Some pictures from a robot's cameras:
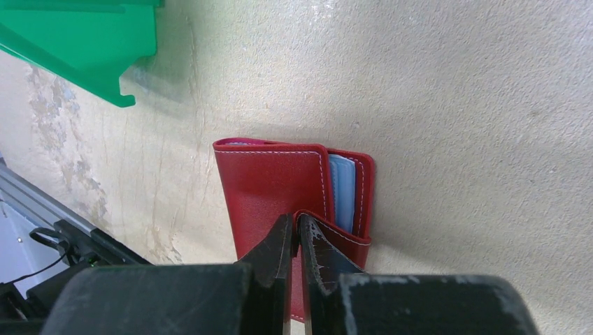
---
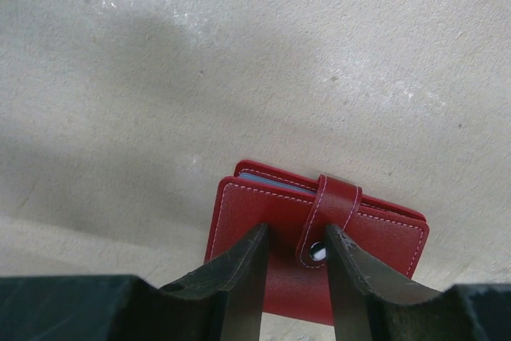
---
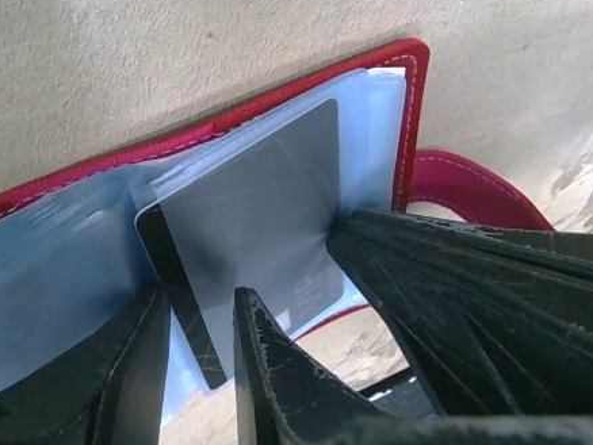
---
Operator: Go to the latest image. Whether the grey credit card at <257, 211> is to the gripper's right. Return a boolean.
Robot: true
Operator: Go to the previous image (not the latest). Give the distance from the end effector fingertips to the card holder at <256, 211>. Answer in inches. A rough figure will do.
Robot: about 1 inch
